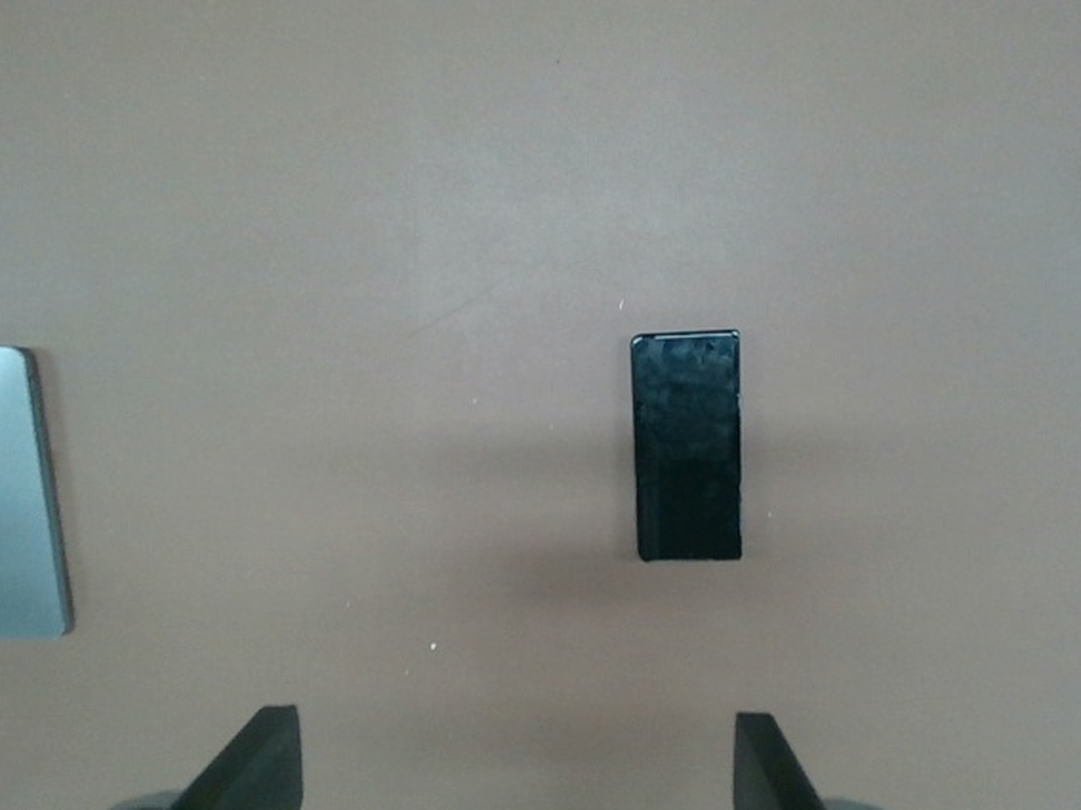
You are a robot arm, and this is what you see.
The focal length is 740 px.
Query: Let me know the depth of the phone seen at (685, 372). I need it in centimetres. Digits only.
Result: 48.9
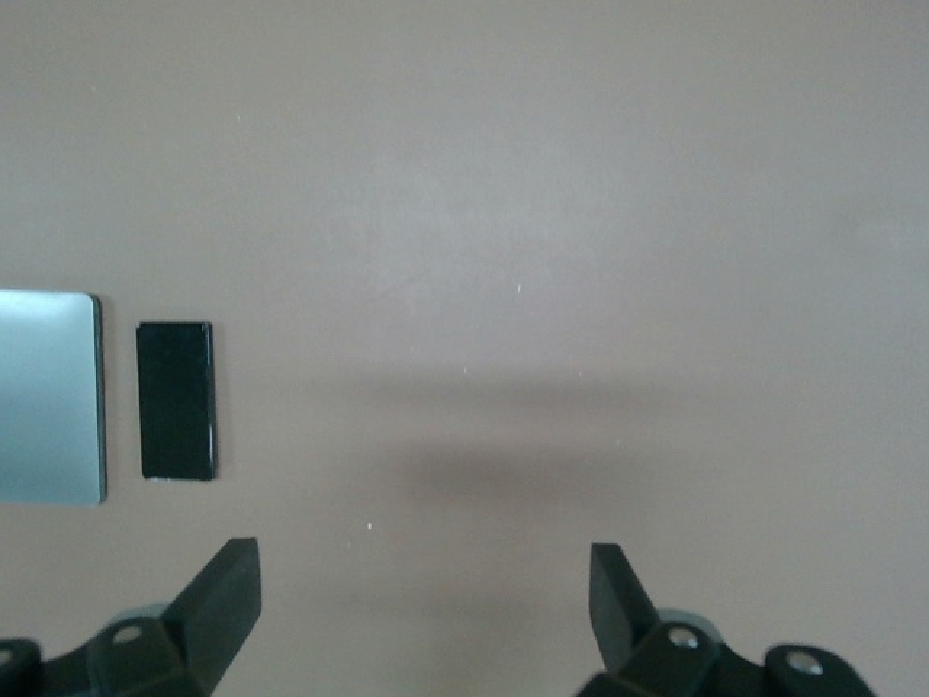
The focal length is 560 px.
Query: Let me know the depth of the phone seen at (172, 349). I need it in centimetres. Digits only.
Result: 54.1
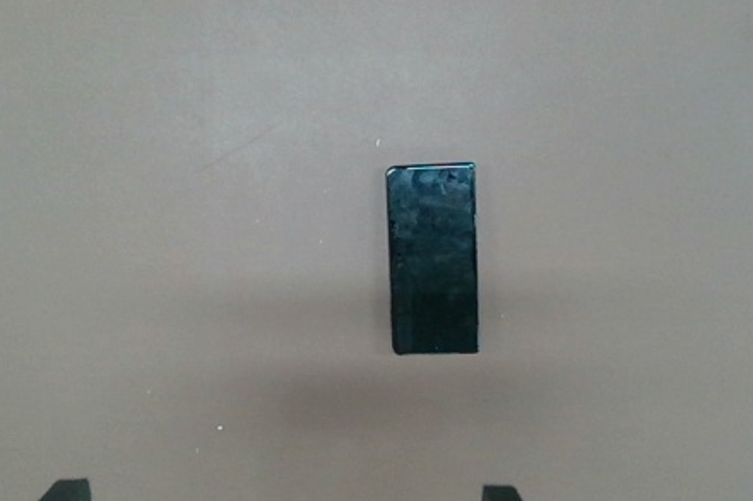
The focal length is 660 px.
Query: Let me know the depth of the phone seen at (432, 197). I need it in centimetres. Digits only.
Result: 53.8
